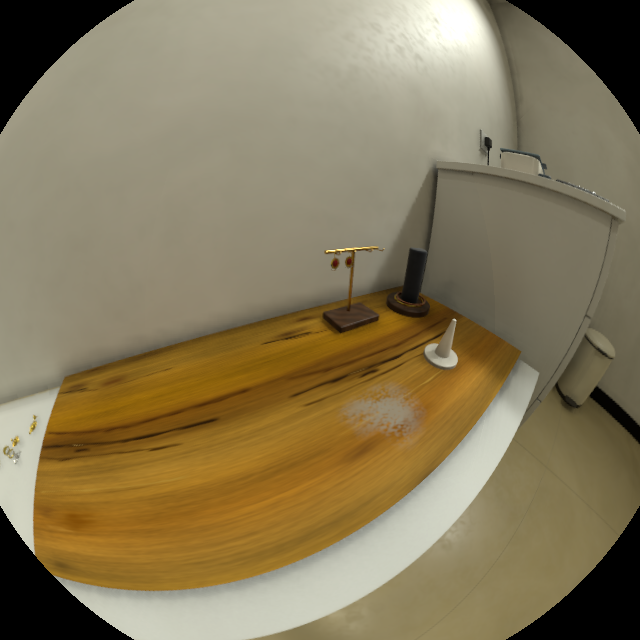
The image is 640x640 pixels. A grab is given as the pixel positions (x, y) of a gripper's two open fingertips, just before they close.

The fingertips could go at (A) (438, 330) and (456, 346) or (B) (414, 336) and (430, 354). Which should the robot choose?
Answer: A

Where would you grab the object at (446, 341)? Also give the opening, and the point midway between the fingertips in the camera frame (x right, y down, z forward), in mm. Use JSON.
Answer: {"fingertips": [[436, 334], [457, 342]], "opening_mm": 35, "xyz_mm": [190, 27, 295]}

